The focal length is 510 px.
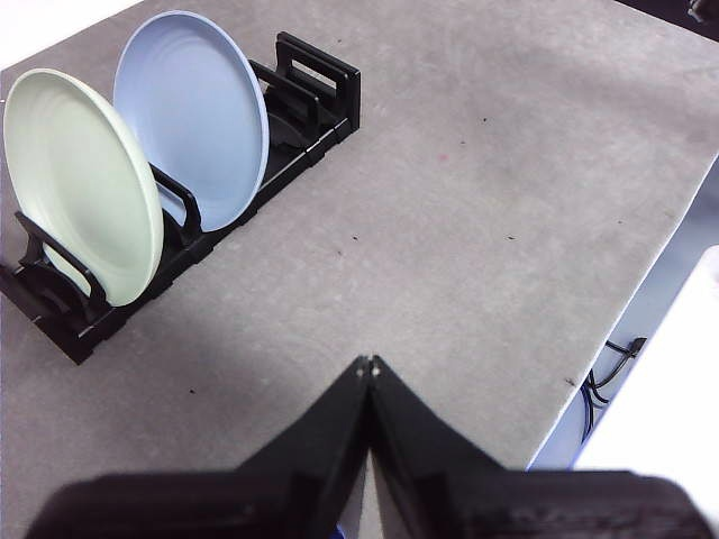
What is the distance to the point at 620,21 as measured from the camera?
0.77 m

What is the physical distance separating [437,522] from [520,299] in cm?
45.9

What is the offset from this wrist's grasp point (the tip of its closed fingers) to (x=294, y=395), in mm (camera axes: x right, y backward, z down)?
(-62, -301, 80)

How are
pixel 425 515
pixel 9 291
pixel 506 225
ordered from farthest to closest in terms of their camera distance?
pixel 506 225, pixel 9 291, pixel 425 515

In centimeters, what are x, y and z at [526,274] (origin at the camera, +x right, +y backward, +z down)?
(16.0, -51.5, 0.4)

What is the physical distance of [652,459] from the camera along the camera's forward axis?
0.42m

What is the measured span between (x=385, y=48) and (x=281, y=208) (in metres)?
0.32

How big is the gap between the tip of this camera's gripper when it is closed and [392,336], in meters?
0.34

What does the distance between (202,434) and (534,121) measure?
1.713 feet

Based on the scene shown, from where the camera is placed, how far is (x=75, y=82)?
382 mm

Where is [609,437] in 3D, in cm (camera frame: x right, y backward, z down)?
(20.4, -43.5, 14.2)

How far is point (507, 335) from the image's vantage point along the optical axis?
1.567ft

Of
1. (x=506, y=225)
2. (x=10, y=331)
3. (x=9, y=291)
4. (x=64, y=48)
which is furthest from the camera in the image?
(x=64, y=48)

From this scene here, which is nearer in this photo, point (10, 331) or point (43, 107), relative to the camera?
point (43, 107)

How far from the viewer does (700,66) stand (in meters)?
0.72

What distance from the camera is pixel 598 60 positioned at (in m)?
0.72

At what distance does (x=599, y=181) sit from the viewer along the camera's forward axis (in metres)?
0.59

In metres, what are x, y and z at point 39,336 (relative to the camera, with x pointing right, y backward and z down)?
(-0.296, -0.462, 0.060)

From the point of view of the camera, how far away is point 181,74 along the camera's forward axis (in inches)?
19.12

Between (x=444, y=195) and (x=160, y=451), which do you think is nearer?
(x=160, y=451)

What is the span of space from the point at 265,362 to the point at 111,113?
23.2 centimetres

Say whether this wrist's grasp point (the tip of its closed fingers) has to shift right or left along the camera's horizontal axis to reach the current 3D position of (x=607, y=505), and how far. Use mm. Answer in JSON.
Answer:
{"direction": "right", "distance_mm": 25}

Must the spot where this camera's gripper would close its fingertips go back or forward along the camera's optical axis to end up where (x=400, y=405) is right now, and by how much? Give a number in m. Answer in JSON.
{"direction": "back", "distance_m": 0.032}

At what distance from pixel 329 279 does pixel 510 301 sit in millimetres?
178

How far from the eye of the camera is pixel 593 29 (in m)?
0.76

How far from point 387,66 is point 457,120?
0.452ft

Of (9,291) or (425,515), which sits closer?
(425,515)
